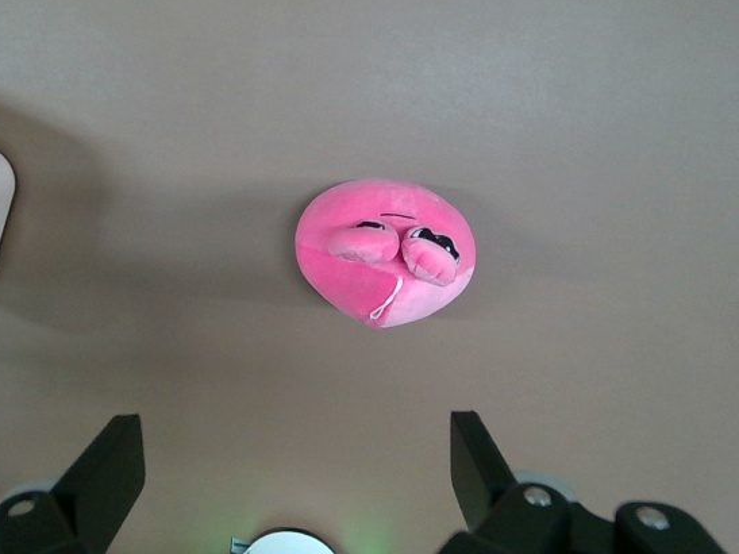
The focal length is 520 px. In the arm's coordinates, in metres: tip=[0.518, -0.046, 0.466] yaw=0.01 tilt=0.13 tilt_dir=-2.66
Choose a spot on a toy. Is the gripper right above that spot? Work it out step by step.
Toy: pixel (385, 252)
Spot straight below the gripper: (354, 244)
Error right in the image ~ 0.026 m
Error up in the image ~ -0.007 m
Image right, in the arm's axes = (cos(yaw), sin(yaw)) = (cos(0.01), sin(0.01)) = (1.000, 0.010)
Image up, in the arm's axes = (-sin(yaw), cos(yaw)) = (-0.010, 1.000)
Move = error right * image right + error up * image up = 0.026 * (1.000, 0.010) + (-0.007) * (-0.010, 1.000) = (0.026, -0.007) m
Target = tip + move = (0.518, -0.046) + (0.026, -0.007) = (0.544, -0.053) m
Length of the move = sqrt(0.026**2 + (-0.007)**2) = 0.027 m
Lined up (within 0.02 m)? 0.027 >= 0.02, so no
